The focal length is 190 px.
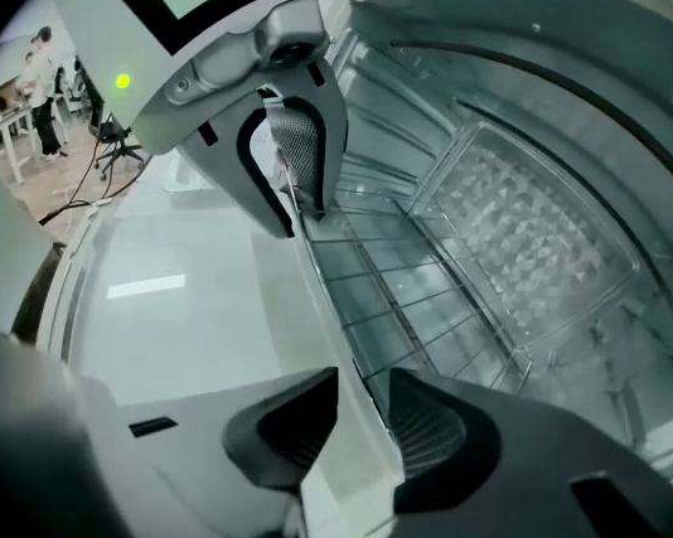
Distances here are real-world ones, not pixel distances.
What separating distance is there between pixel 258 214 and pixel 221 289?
0.078m

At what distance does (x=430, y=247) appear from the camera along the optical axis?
27.2 centimetres

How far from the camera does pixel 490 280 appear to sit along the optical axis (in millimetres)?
223

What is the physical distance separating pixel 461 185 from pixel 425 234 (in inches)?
3.96

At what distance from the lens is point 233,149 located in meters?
0.084

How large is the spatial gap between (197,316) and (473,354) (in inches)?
10.80

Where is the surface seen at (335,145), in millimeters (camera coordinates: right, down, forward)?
(-2, -83, 116)

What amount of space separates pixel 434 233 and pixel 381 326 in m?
0.209

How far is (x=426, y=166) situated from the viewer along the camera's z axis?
0.257m

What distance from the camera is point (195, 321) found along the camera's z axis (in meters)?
0.129

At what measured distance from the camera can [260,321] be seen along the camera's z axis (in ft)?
0.473

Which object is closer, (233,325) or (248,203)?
(248,203)

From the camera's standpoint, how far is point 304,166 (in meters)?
0.128

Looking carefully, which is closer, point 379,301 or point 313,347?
point 313,347

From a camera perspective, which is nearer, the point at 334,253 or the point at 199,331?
the point at 199,331

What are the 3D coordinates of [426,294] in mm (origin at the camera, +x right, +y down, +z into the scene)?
(111, 31, 216)

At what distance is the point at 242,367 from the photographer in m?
0.120

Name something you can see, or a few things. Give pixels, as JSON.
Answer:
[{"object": "glossy pale panel", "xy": [169, 314]}, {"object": "wire rack", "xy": [397, 300]}]
